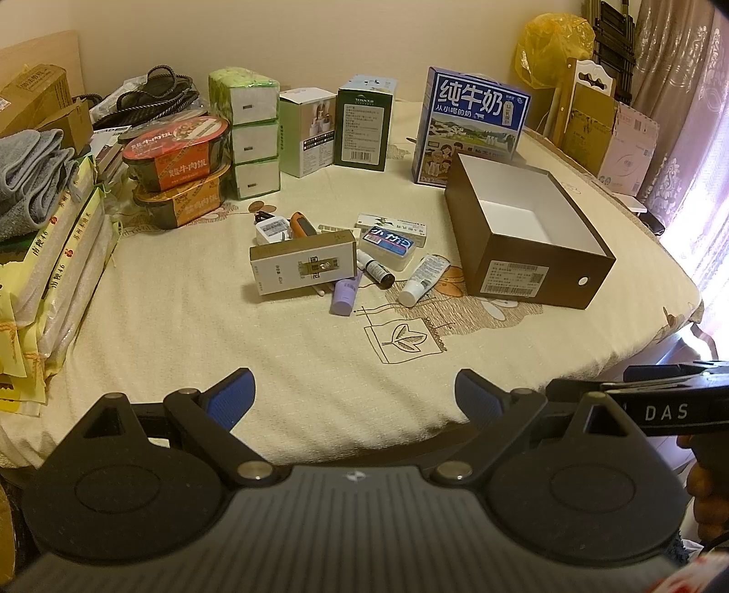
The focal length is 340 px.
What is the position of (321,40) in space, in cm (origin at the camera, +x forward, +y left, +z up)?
(109.5, 13.5, 99.7)

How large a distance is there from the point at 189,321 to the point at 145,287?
4.89 inches

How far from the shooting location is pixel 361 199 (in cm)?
70.7

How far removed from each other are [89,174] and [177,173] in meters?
0.178

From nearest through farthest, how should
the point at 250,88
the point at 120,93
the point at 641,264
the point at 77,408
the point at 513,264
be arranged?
the point at 77,408 → the point at 513,264 → the point at 250,88 → the point at 641,264 → the point at 120,93

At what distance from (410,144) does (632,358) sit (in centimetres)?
84.4

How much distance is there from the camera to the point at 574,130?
113.8cm

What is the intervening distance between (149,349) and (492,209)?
73.5 centimetres

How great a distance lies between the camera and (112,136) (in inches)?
25.01

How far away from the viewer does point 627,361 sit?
18.68 inches

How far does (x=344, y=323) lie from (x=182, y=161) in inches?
15.83

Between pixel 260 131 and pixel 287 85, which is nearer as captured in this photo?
pixel 260 131

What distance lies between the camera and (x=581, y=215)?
542 millimetres

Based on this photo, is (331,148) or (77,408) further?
(331,148)

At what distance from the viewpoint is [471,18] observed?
1103 millimetres

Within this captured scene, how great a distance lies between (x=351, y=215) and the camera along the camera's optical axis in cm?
65.8

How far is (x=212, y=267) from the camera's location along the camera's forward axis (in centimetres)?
52.0

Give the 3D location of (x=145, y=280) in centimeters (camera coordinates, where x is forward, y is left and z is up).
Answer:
(48.7, 34.7, 1.4)

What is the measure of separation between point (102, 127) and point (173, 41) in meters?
0.522

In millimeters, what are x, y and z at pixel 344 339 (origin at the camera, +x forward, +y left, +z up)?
(440, 13, -65)

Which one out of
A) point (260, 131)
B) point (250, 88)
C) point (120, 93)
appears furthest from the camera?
point (120, 93)

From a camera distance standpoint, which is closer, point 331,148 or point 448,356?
point 448,356

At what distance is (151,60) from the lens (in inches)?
37.02
